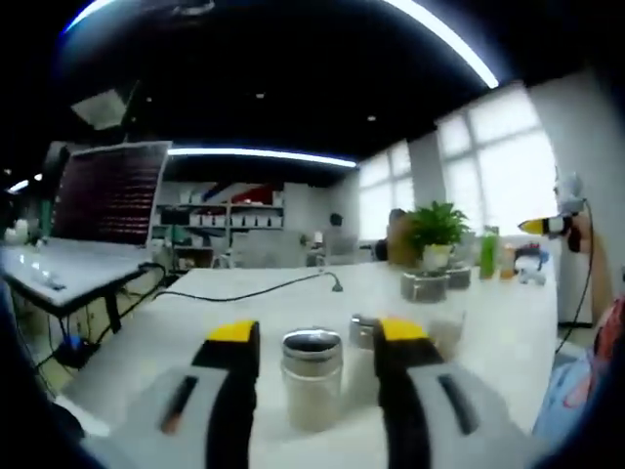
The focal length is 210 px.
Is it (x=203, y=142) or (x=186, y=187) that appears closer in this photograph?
(x=203, y=142)

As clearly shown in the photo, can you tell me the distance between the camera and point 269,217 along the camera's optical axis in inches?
201.02

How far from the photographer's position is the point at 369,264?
128.2 centimetres

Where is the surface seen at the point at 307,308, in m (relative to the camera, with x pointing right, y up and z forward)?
(-0.026, -0.179, 0.452)

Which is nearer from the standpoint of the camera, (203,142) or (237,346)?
(237,346)

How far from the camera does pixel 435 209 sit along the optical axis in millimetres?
970

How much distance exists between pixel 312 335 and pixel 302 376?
1.26 inches

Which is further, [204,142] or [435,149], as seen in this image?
[204,142]

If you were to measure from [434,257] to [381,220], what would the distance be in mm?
3082

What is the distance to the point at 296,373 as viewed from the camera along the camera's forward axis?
115 millimetres

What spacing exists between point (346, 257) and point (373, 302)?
2.262 metres

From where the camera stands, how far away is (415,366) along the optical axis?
2.41 inches

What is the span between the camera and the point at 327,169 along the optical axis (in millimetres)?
5519

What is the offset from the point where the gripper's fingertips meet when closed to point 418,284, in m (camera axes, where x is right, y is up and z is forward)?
(0.103, -0.003, 0.059)

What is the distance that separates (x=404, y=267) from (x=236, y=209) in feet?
15.062

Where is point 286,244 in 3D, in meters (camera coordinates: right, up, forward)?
(-0.249, -0.106, 1.597)

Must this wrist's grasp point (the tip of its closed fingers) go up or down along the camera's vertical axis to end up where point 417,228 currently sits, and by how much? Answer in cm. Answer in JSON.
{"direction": "up", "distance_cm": 6.7}

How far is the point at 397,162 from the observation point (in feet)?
11.034

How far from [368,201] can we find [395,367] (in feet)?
14.397

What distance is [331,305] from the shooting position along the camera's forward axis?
18.52 inches

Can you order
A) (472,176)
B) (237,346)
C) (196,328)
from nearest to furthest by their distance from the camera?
(237,346) < (196,328) < (472,176)

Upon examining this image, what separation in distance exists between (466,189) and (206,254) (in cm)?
531.4

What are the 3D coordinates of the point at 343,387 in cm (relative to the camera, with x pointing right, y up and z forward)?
(2.7, -16.5, 16.9)

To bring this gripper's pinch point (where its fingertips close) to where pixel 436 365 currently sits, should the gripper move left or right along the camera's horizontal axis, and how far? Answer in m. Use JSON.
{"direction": "right", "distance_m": 0.050}

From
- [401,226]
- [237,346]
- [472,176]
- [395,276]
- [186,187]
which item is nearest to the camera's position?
[237,346]

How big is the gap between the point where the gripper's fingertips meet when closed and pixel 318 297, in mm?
442

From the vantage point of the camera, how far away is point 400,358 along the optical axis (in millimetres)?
69
